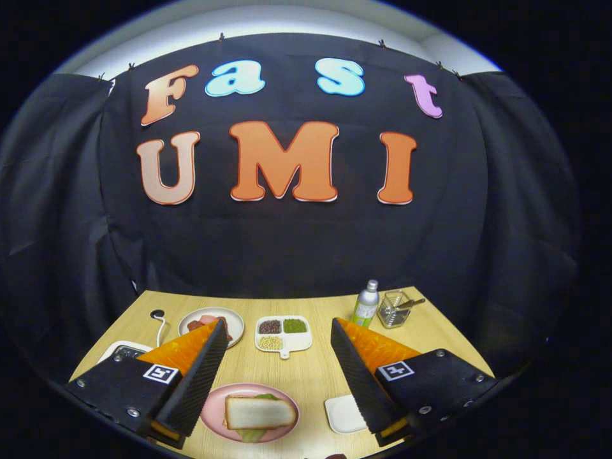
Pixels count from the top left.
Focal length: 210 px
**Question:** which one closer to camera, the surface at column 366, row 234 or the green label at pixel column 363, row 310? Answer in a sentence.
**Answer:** Of the green label at pixel column 363, row 310 and the surface at column 366, row 234, the one nearer the lens is the green label at pixel column 363, row 310.

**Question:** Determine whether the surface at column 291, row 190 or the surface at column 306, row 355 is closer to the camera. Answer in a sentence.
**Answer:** Between the surface at column 306, row 355 and the surface at column 291, row 190, the nearer to the camera turns out to be the surface at column 306, row 355.

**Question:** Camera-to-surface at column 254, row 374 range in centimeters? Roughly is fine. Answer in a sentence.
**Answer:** In camera coordinates, the surface at column 254, row 374 has a depth of 37 cm.

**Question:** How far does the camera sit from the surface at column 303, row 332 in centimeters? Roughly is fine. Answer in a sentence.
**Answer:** In camera coordinates, the surface at column 303, row 332 has a depth of 53 cm.

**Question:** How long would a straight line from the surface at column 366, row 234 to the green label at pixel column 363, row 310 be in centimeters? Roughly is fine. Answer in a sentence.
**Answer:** The vector from the surface at column 366, row 234 to the green label at pixel column 363, row 310 has a length of 35 cm.

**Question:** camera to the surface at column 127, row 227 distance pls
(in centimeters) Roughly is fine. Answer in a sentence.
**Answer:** The estimated depth of the surface at column 127, row 227 from the camera is 70 cm.

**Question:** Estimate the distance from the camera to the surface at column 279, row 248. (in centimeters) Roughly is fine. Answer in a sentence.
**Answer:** The depth at the surface at column 279, row 248 is 76 cm.

